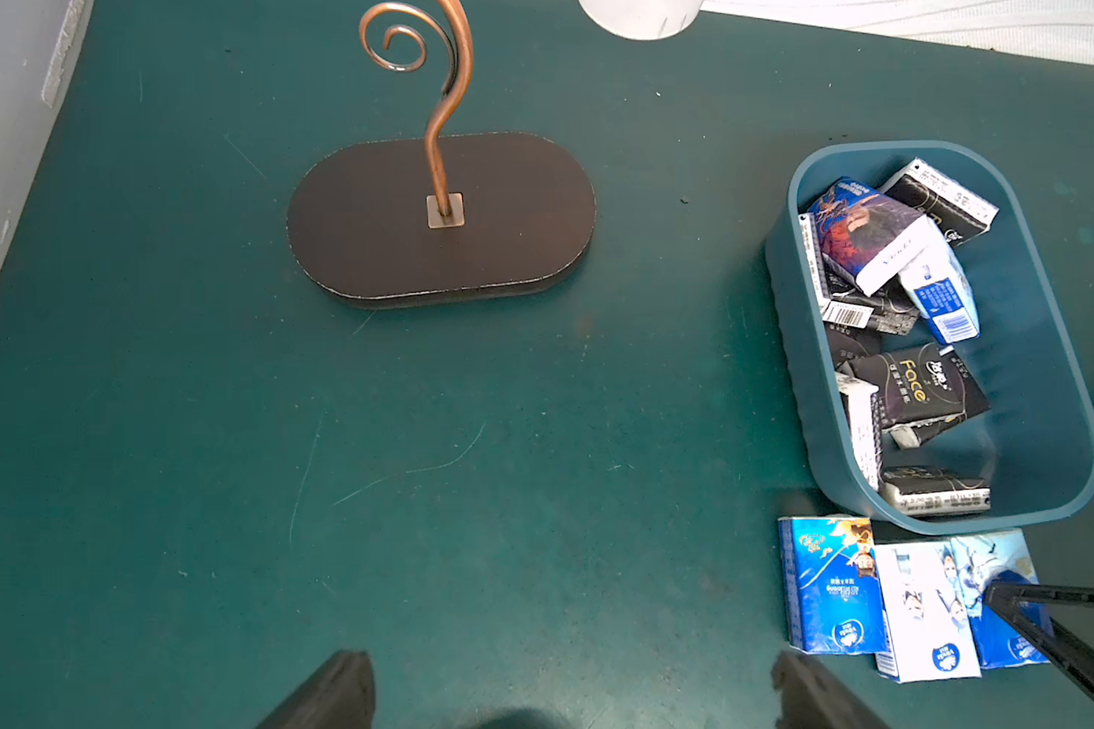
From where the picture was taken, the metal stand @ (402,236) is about 0.35 meters away.
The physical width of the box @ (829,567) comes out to 0.06 meters.
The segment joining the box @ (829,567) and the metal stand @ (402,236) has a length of 0.34 meters.
